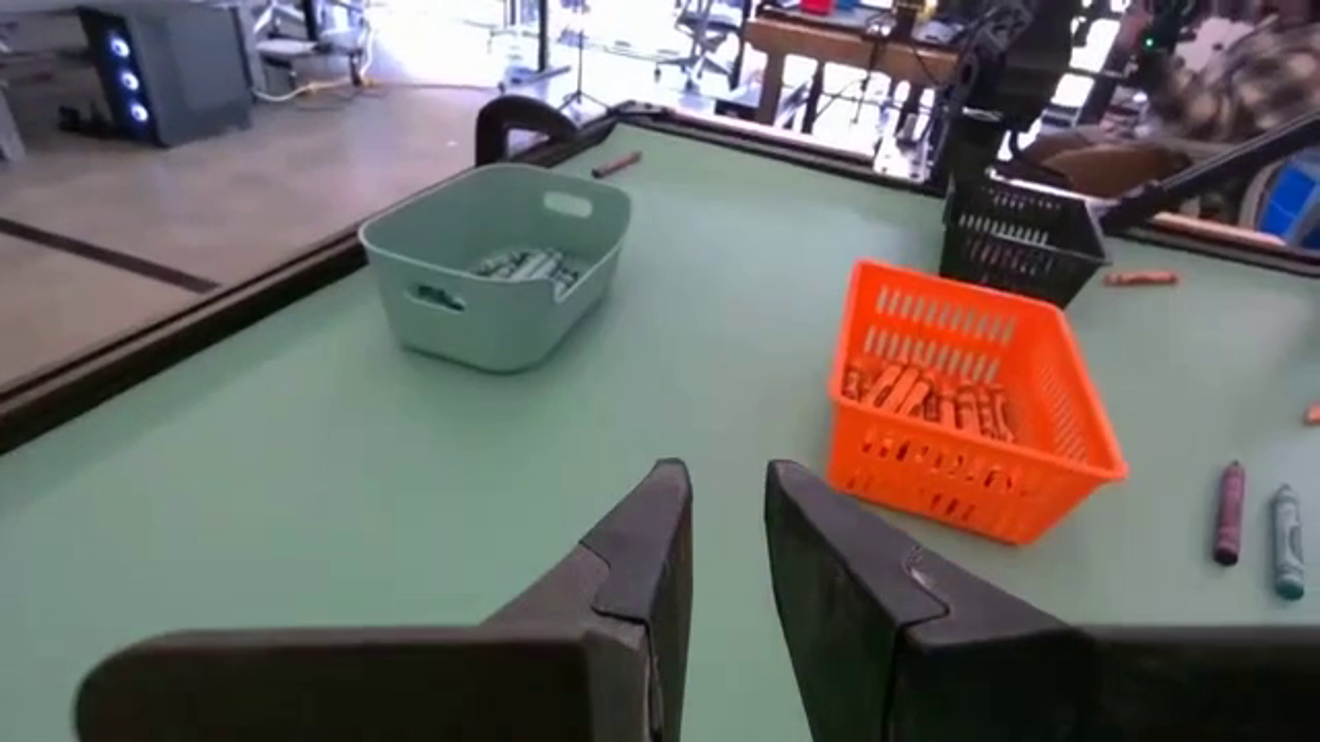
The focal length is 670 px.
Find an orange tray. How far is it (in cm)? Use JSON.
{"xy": [982, 339], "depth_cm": 38.4}
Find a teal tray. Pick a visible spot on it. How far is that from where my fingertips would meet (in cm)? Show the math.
Where the fingertips would meet: at (728, 494), depth ≈ 11.0 cm
Teal tray: at (483, 320), depth ≈ 32.3 cm
Forward = object depth - fingertip depth = 32.3 - 11.0 = 21.3 cm
Right of the fingertips ≈ -9.8 cm
Down from the fingertips ≈ -4.7 cm
Total distance = √(forward² + right² + down²) = √(21.3² + (-9.8)² + (-4.7)²) = 23.9 cm
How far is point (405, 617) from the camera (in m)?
0.239
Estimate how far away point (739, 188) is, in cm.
63.7
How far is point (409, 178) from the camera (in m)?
2.739
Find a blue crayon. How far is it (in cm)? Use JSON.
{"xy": [1290, 586], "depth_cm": 29.3}
